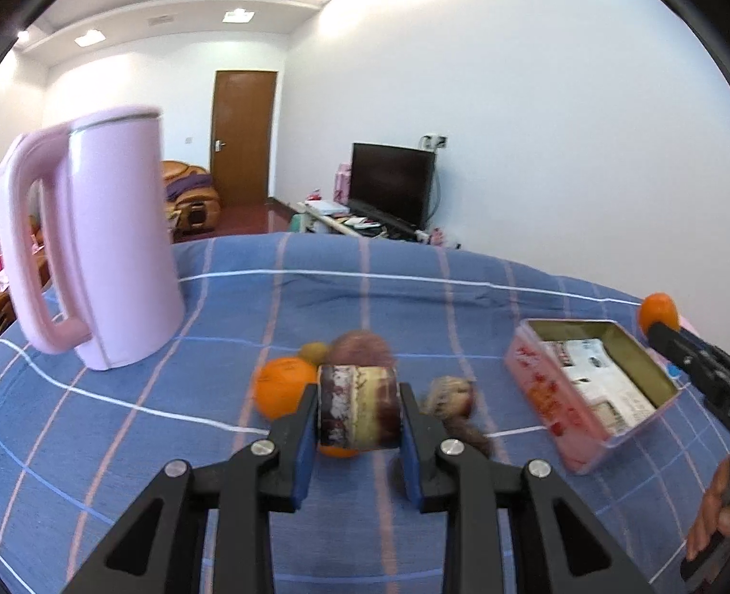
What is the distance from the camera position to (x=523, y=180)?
3.759ft

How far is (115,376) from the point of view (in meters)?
0.176

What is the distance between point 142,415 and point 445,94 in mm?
1874

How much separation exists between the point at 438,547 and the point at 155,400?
0.704 feet

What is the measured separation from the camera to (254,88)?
3.151 m

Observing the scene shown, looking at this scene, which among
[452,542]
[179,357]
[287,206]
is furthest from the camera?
[287,206]

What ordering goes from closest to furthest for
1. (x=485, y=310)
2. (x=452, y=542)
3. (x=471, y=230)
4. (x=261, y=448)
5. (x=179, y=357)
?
1. (x=452, y=542)
2. (x=261, y=448)
3. (x=179, y=357)
4. (x=485, y=310)
5. (x=471, y=230)

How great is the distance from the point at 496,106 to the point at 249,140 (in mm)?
3538

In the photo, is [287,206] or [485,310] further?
[287,206]

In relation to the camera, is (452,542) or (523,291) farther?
(523,291)

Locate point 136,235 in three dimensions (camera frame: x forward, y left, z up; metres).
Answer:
(0.178, 0.181, 0.053)

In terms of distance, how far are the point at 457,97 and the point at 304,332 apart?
1668 mm

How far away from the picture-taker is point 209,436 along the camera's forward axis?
0.508ft

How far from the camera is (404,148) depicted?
153.7 centimetres

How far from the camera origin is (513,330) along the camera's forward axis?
306 millimetres

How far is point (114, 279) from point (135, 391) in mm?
90

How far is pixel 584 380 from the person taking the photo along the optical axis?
251mm

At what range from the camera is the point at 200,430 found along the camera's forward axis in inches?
6.18

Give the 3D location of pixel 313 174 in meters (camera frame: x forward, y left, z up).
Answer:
(2.881, 0.536, 1.294)

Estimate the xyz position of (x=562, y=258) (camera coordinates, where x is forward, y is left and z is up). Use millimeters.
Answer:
(1055, -856, 180)

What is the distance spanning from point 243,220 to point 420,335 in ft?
11.458

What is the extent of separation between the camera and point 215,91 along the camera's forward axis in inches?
113.04
